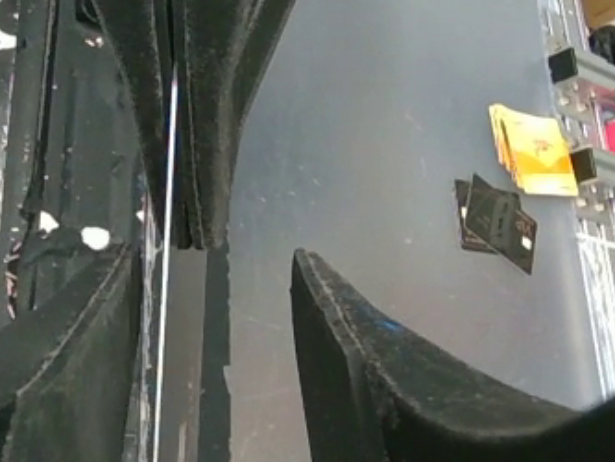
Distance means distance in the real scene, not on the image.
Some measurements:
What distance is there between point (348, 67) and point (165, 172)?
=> Around 43.3 cm, point to point.
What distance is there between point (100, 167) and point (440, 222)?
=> Around 28.2 cm, point to point.
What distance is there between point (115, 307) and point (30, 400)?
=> Around 4.2 cm, point to point.
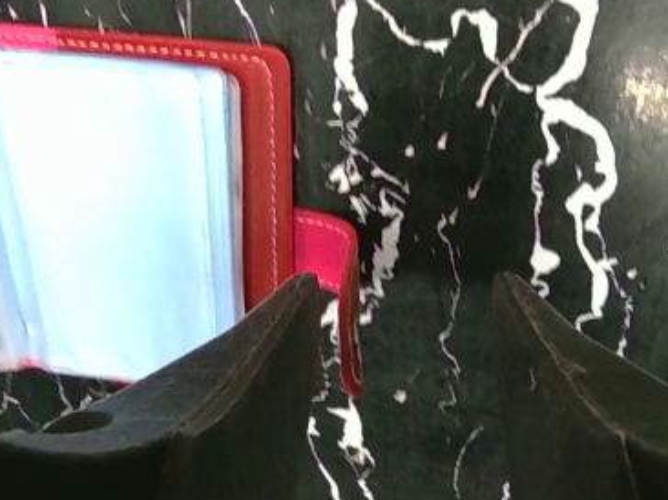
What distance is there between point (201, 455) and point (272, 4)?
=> Around 11.7 cm, point to point.
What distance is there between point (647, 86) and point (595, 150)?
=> Around 1.8 cm, point to point.
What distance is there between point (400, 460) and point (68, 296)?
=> Around 10.6 cm, point to point.
